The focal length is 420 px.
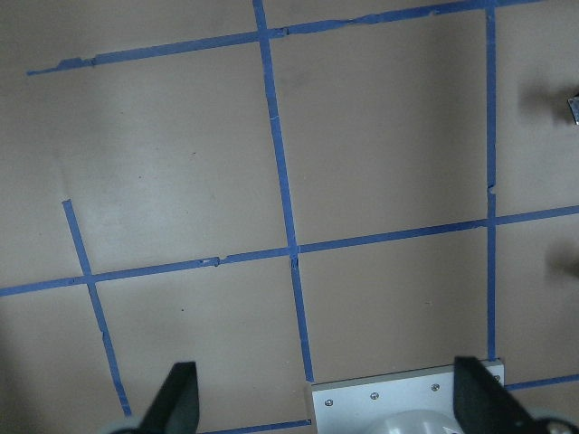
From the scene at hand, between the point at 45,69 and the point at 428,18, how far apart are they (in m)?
0.40

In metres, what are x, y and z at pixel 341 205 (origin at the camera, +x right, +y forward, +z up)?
(0.058, 0.491, 0.013)

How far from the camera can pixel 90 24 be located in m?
0.43

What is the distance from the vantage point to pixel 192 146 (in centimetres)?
46.6

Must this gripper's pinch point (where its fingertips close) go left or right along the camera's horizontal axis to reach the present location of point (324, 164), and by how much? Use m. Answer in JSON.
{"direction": "right", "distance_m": 0.026}

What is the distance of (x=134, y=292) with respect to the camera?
1.681ft

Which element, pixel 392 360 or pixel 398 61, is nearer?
pixel 398 61

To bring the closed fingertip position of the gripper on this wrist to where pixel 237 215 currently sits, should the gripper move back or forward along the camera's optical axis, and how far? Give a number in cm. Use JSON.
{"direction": "forward", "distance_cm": 33.0}

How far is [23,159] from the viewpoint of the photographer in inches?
18.27

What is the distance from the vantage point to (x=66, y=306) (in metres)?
0.51

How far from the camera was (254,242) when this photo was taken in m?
0.50

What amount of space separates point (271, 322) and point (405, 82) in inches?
12.74

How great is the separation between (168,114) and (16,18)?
176mm

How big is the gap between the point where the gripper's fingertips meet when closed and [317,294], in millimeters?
364

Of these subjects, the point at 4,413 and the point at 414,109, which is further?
the point at 4,413

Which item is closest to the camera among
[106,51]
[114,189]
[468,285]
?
[106,51]

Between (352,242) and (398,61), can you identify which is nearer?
(398,61)

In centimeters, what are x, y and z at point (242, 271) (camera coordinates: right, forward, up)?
(-6.0, 50.9, -6.6)

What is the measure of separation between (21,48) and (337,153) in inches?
13.79

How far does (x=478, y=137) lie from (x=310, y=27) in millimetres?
222

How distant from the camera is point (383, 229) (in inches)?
19.70

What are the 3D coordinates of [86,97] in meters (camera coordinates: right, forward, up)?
(-0.219, 0.448, 0.128)

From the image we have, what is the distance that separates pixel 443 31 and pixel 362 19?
3.44 inches

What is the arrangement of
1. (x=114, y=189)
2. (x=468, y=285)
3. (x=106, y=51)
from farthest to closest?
(x=468, y=285) → (x=114, y=189) → (x=106, y=51)

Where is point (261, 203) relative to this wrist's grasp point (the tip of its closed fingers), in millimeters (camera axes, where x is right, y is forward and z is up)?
(-47, 327, 73)

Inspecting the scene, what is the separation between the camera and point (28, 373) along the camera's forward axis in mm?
538

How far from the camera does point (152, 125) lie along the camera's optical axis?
45.8 centimetres
